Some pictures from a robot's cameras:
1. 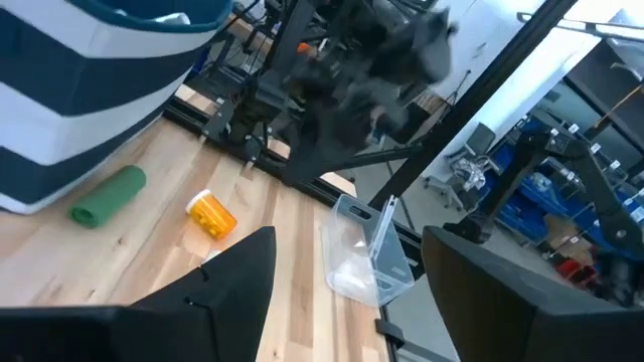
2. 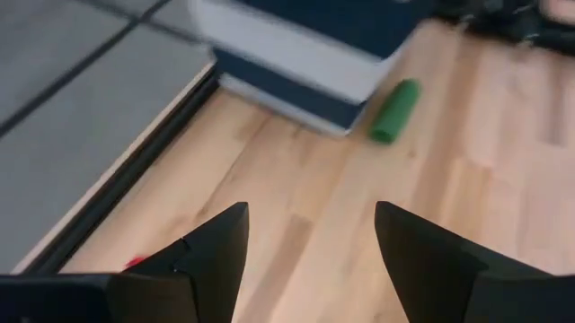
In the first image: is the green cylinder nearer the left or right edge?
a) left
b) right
a
